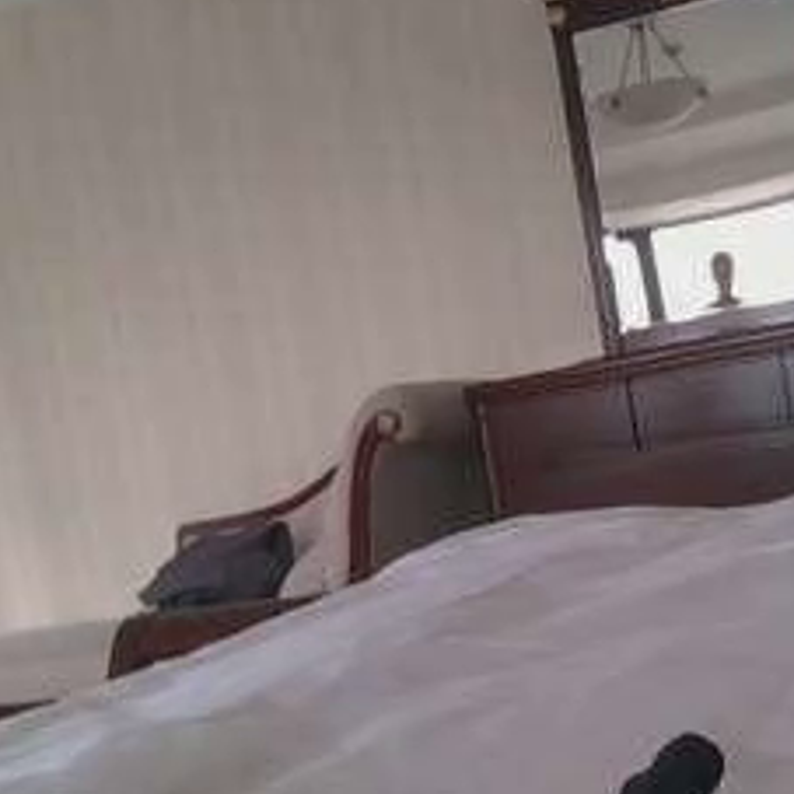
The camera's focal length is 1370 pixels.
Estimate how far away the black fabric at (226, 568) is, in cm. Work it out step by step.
Physical span ~ 38.4 cm
Opposite edges: (149, 586), (292, 554)
Span in pixels = sqrt((292 - 149)**2 + (586 - 554)**2) = 147 px
Depth = focal length * physical span / span in pixels = 1370 * 38.4 / 147 = 357.9 cm
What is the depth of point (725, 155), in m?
3.469
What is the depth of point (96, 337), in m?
4.190
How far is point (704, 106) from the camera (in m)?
3.465
